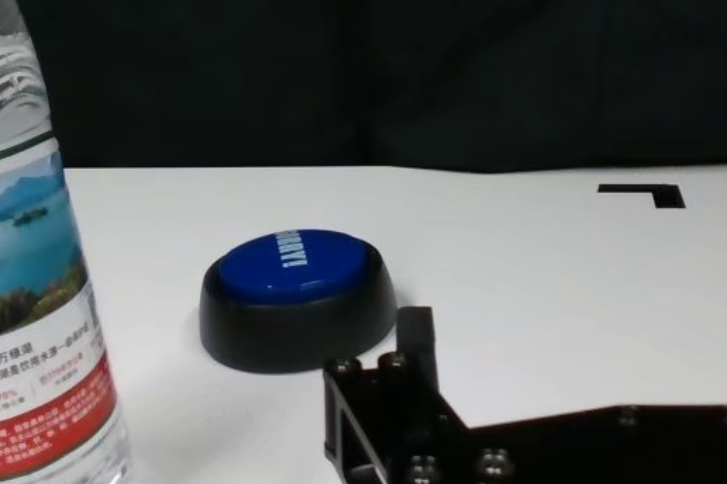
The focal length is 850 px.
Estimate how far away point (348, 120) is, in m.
0.617
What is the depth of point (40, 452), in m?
0.240
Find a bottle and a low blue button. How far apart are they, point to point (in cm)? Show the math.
Bottle: at (28, 434), depth ≈ 23.7 cm
Low blue button: at (297, 265), depth ≈ 35.6 cm
Offset in the image plane ≈ 7.1 cm
Depth offset = 35.6 - 23.7 = 11.9 cm
Distance = sqrt(offset in the image plane^2 + depth offset^2) = sqrt(7.1^2 + 11.9^2) = 13.9 cm
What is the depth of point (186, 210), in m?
0.548
